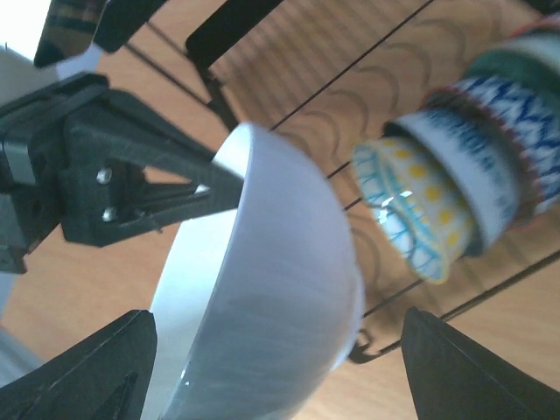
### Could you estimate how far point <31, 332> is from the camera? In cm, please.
53.3 centimetres

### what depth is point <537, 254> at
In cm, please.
26.9 centimetres

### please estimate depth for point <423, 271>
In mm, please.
272 millimetres

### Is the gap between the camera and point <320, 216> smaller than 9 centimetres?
no

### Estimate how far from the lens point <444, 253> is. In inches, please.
8.3 inches

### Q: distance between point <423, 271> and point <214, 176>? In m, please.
0.195 metres

